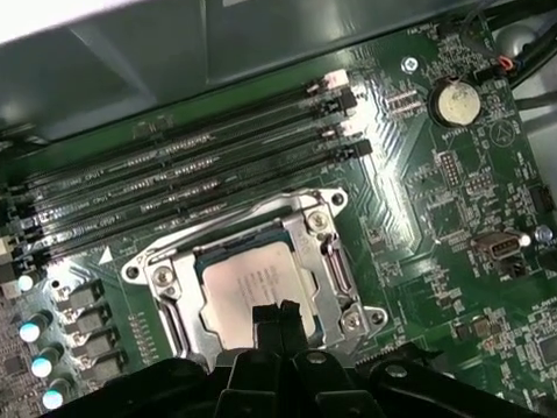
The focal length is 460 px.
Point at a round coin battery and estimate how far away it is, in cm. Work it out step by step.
Position in the image: (456, 103)
Edges: (428, 98), (481, 108)
Size in pixels = √((481 − 428)² + (108 − 98)²) = 54 px
Physical size ≈ 2.4 cm
Depth = focal length × physical size / size in pixels = 460 × 2.4 / 54 = 20.4 cm
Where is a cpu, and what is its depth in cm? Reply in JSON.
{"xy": [250, 289], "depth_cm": 19.3}
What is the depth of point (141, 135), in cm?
19.7
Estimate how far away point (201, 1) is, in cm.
9.5
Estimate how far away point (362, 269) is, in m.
0.205
